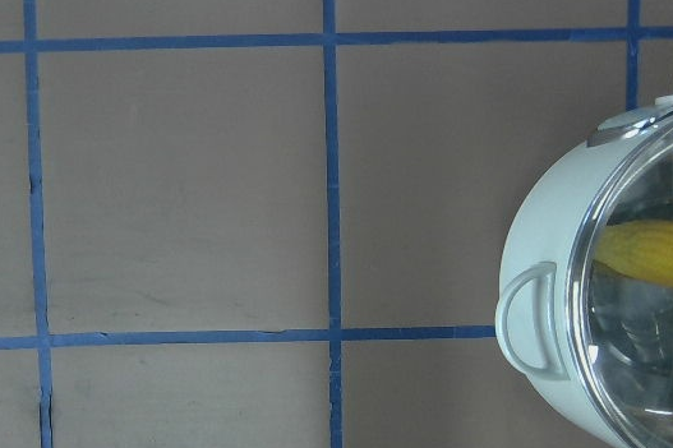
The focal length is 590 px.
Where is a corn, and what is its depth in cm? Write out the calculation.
Location: (663, 254)
Opposite edges: (650, 282), (654, 219)
Span in the image = sqrt((654 - 650)^2 + (282 - 219)^2) = 63 px
Actual span ≈ 4.2 cm
Distance = focal length * actual span / span in the image = 590 * 4.2 / 63 = 39.3 cm
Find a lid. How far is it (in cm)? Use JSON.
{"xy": [637, 277], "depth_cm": 40.4}
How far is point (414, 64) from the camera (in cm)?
47.0
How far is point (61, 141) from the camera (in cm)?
47.4
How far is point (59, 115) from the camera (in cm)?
47.3
